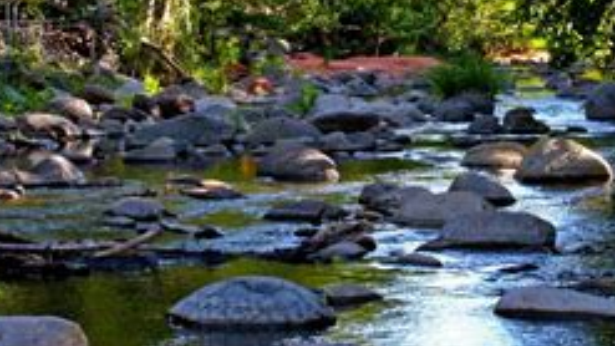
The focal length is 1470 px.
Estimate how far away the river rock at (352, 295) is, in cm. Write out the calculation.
Opposite edges: (325, 299), (381, 294)
Physical size ≈ 28.2 cm
Apparent size = √((381 − 325)² + (299 − 294)²) = 56 px
Distance = focal length × physical size / apparent size = 1470 × 28.2 / 56 = 740.2 cm
